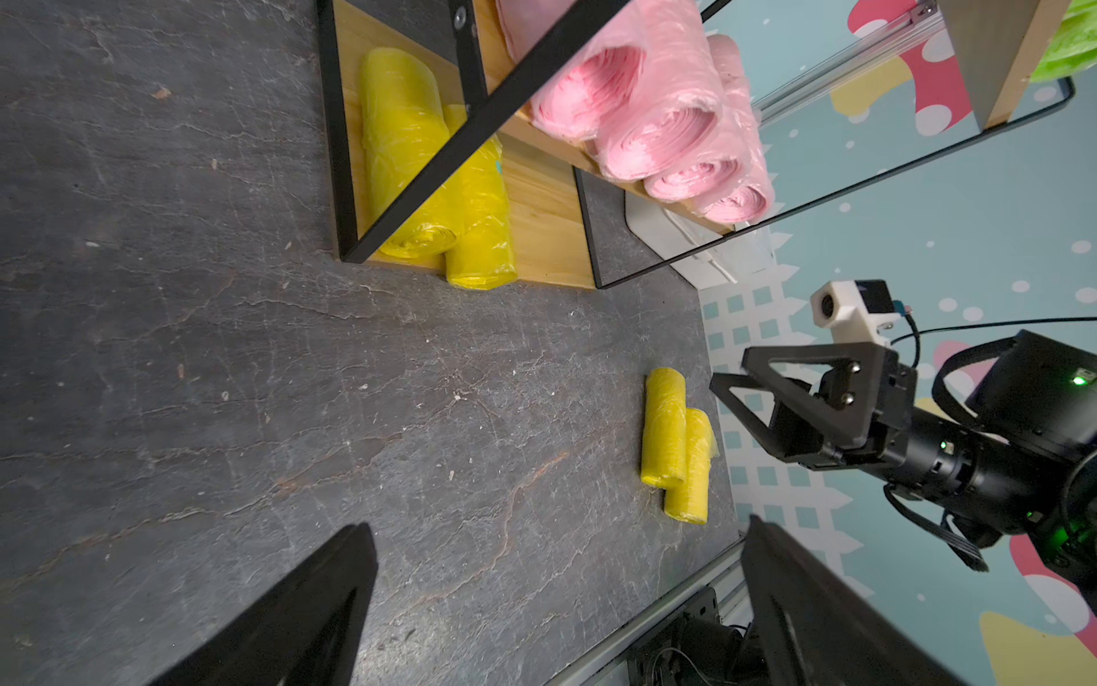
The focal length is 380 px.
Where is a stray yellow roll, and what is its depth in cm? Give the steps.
Pixel: (664, 410)
Edges: (644, 427), (686, 428)
Size in the image = sqrt((686 - 644)**2 + (428 - 427)**2) = 42 px
True size ~ 4.8 cm
Depth = focal length * true size / size in the image = 380 * 4.8 / 42 = 43.4 cm
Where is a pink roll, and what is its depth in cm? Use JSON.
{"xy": [588, 91], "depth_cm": 16.9}
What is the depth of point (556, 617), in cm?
32.3
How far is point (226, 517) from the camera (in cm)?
19.2
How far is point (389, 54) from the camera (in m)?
0.265
